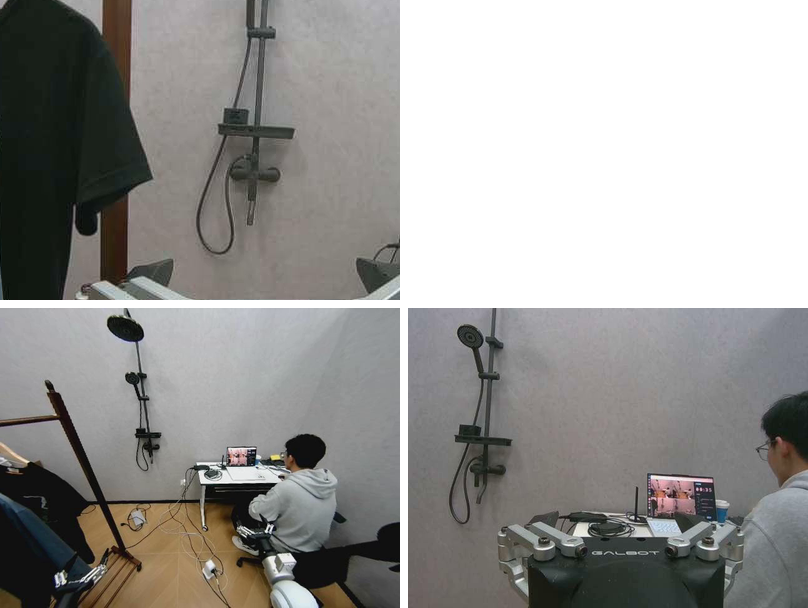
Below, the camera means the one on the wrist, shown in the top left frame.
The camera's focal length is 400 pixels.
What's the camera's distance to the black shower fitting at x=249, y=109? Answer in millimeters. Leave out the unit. 1530
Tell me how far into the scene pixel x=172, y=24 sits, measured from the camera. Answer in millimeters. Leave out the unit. 1583
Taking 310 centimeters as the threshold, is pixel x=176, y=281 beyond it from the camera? no
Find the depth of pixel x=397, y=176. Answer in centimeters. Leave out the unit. 142.4
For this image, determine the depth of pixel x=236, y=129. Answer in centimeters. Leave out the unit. 140.8
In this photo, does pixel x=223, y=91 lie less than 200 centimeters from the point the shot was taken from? yes
